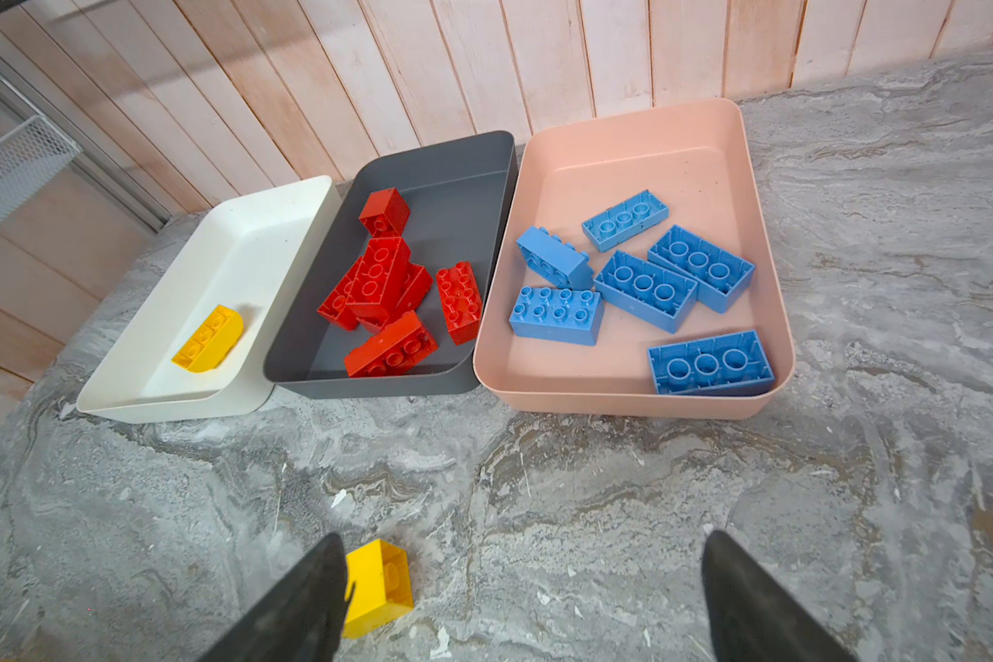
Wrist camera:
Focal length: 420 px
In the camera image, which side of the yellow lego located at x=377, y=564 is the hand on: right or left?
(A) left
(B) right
B
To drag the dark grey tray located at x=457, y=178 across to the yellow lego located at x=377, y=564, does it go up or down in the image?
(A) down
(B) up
A
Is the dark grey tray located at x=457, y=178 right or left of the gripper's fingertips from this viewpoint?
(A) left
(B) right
A
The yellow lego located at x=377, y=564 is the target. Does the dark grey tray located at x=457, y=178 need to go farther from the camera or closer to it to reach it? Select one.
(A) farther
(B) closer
B
